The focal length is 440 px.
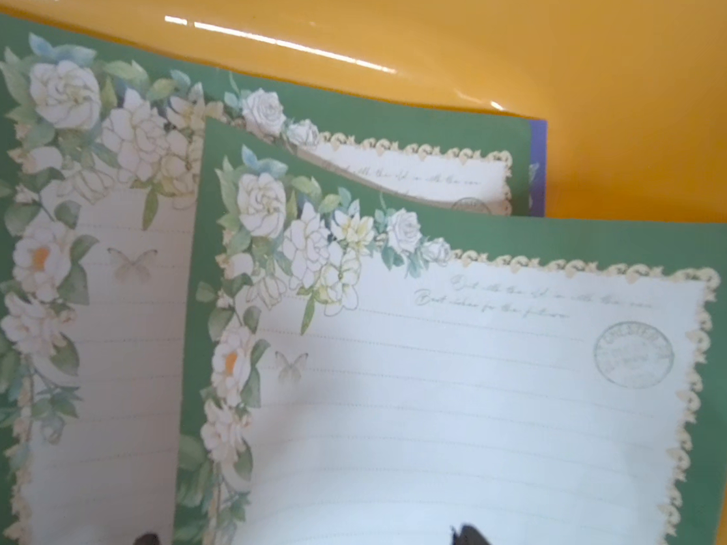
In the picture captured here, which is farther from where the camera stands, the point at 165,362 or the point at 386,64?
the point at 386,64

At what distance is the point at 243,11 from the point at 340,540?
0.144 metres

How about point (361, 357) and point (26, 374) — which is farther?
point (361, 357)

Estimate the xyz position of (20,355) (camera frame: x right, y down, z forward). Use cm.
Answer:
(-8.3, 1.9, 9.5)

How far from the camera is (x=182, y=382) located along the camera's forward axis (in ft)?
0.360

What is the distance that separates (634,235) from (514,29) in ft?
0.218

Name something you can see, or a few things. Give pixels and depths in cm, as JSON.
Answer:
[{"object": "top sheet", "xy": [440, 407], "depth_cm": 13.7}]

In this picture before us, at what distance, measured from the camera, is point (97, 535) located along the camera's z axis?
9.9cm

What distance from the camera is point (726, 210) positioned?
136 mm

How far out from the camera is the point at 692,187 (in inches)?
5.56

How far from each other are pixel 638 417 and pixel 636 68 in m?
0.094

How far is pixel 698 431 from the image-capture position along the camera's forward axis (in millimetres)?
128

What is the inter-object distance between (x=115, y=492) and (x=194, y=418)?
25mm

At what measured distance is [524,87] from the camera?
0.158m

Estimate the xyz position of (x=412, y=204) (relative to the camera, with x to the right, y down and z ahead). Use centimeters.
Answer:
(1.4, -1.9, 14.0)

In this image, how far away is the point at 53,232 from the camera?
100 millimetres

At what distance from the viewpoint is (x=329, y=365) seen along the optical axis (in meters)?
0.128

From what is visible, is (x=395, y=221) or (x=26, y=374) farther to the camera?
(x=395, y=221)
